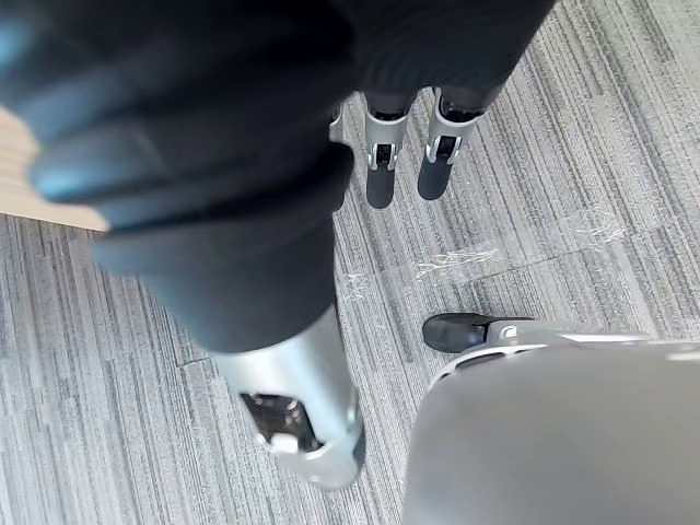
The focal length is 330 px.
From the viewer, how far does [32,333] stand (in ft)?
2.999

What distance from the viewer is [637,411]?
0.448 ft

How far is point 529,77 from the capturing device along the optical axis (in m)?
0.556

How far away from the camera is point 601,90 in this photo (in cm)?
52.4

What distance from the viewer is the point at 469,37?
0.214 feet

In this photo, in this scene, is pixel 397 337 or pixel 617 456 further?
pixel 397 337

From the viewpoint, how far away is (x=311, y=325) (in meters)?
0.061

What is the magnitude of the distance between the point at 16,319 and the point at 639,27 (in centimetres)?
154.8

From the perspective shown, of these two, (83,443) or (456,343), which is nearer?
(456,343)

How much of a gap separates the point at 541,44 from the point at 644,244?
1.207 ft

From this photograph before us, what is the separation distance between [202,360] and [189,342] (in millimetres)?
51

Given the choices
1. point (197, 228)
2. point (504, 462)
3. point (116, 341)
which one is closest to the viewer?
point (197, 228)

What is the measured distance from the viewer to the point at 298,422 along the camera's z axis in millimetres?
68

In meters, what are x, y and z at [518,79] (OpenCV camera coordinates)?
(0.306, -0.333, 0.561)

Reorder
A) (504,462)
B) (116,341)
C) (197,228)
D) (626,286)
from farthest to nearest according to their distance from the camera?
(116,341)
(626,286)
(504,462)
(197,228)

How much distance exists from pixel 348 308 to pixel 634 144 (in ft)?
1.742

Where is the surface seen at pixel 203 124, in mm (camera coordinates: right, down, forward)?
(-17, -19, 42)

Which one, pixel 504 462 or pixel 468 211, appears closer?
pixel 504 462

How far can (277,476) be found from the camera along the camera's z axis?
2.169ft

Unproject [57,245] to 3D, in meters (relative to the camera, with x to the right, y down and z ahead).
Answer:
(-0.762, -0.081, 0.898)

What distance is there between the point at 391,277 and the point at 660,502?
510 mm

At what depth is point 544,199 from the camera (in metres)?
0.541

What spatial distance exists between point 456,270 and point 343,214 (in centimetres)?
23.5
